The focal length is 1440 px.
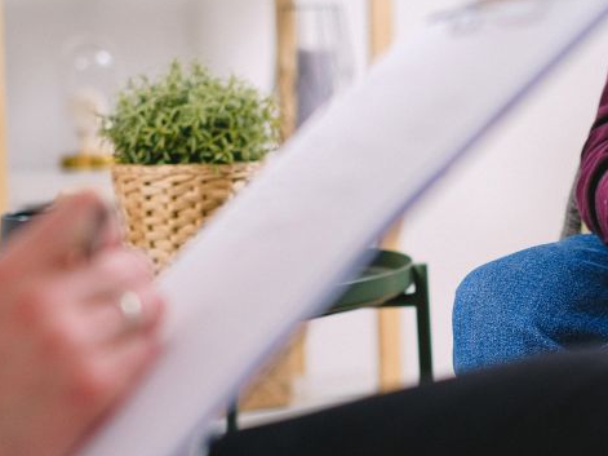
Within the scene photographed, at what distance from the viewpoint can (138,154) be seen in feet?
4.82

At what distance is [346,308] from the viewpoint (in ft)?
4.65

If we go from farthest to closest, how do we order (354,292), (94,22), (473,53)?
(94,22)
(354,292)
(473,53)

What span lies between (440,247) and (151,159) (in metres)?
1.42

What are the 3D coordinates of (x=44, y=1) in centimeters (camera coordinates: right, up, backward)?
(-43, 38, -250)

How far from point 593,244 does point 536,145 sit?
1.54 m

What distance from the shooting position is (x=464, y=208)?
9.27 ft

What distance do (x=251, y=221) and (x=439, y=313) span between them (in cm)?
232

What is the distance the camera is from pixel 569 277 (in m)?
1.26

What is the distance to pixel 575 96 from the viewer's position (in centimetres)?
285

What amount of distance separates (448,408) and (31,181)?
1.71 m

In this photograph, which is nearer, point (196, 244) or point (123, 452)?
point (123, 452)

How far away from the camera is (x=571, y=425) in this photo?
55 cm

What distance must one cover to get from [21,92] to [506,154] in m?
0.94

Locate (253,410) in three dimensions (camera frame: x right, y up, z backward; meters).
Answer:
(-0.09, -0.32, -2.57)

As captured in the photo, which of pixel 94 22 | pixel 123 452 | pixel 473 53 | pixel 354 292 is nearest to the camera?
pixel 123 452

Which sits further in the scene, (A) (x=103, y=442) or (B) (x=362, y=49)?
(B) (x=362, y=49)

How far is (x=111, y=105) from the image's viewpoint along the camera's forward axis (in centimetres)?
247

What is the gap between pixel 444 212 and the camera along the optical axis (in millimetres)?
2809

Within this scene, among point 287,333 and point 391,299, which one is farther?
point 391,299

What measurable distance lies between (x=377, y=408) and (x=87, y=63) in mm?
1949

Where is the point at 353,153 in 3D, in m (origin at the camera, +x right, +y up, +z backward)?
(0.02, 0.03, -0.51)

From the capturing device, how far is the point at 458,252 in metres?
2.83
